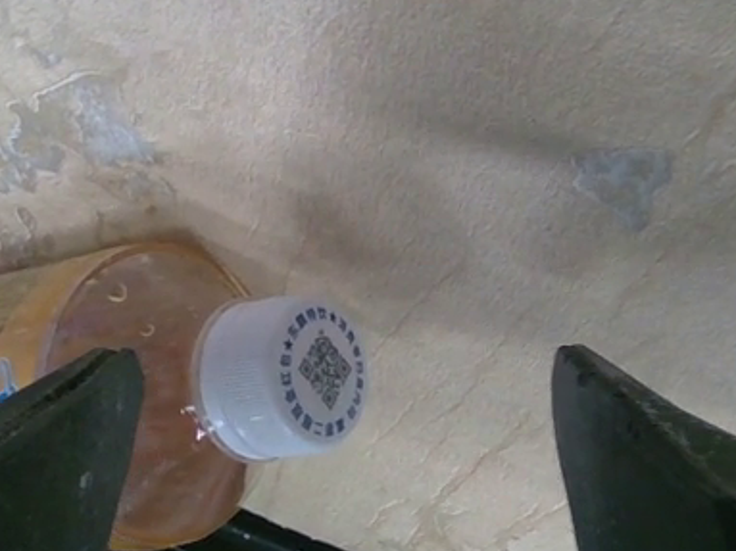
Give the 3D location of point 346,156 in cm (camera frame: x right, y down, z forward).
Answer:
(-0.4, -2.3, 16.2)

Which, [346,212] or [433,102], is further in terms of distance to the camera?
[346,212]

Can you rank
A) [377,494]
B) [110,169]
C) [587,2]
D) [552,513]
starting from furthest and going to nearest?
[377,494] → [552,513] → [110,169] → [587,2]

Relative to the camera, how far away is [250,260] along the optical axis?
0.19 metres

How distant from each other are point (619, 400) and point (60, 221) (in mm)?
154

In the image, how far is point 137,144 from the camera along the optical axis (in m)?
0.18

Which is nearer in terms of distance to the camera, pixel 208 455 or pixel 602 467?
pixel 602 467

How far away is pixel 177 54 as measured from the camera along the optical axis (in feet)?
0.52

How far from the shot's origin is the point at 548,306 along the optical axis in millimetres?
169

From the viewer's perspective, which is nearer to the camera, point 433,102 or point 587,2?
point 587,2

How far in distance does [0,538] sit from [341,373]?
7.6 centimetres

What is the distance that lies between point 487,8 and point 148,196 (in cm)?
9.7

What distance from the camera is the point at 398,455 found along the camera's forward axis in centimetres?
22.9

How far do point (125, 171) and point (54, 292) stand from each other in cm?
3.4

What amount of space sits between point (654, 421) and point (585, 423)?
0.02m

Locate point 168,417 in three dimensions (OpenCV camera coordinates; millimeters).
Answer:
(-39, 27, 163)

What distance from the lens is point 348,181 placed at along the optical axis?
0.17 metres

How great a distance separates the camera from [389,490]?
24.4 centimetres

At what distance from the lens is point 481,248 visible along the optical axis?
6.52 inches

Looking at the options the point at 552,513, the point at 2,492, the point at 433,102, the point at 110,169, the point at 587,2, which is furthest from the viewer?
the point at 552,513

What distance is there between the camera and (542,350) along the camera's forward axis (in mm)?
179

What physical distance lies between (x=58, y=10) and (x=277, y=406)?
0.294 feet

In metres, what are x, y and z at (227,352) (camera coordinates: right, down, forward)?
(-0.025, 0.014, 0.151)
